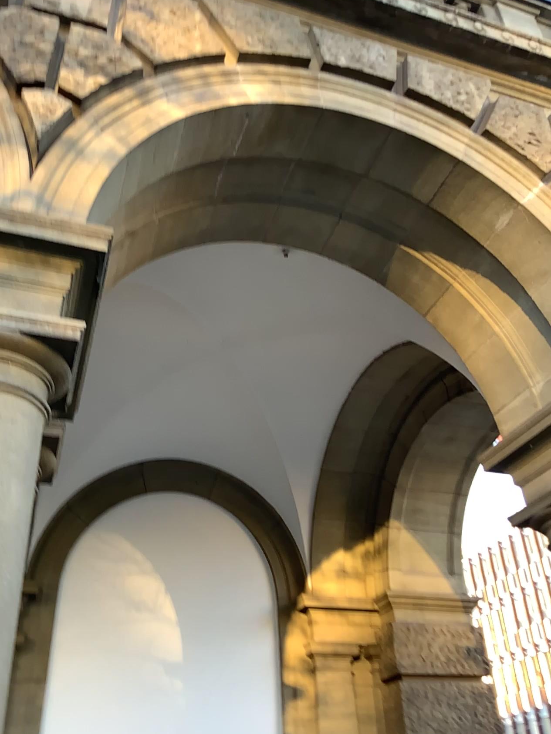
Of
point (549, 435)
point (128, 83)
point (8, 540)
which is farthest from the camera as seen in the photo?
point (549, 435)

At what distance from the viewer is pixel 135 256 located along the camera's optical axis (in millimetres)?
3961

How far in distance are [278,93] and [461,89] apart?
46.0 inches

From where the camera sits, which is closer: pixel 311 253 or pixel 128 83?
pixel 128 83

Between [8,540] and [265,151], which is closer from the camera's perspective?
[8,540]

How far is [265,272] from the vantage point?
186 inches

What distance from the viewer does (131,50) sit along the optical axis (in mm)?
3181

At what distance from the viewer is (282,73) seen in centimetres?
356

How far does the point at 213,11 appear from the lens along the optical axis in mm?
3562

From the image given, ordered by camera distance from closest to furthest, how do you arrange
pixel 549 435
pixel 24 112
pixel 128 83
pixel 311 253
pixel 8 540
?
pixel 8 540 → pixel 24 112 → pixel 128 83 → pixel 549 435 → pixel 311 253

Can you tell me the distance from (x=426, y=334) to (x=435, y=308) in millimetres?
358

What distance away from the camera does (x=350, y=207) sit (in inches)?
165

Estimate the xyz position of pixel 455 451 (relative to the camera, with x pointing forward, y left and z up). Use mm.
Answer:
(4219, -1095, -518)

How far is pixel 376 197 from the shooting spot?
4.12 metres

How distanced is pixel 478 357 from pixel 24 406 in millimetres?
2920

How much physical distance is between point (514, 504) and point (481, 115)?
2.19 meters

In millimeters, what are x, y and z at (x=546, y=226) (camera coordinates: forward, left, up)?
(3692, -1445, 747)

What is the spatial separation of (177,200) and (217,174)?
0.26 m

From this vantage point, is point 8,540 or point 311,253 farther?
point 311,253

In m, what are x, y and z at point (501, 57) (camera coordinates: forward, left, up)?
(4.25, -1.38, 1.90)

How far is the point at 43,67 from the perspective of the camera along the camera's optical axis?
2.90 metres

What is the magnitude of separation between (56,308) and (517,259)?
2.56m

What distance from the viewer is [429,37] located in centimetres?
411
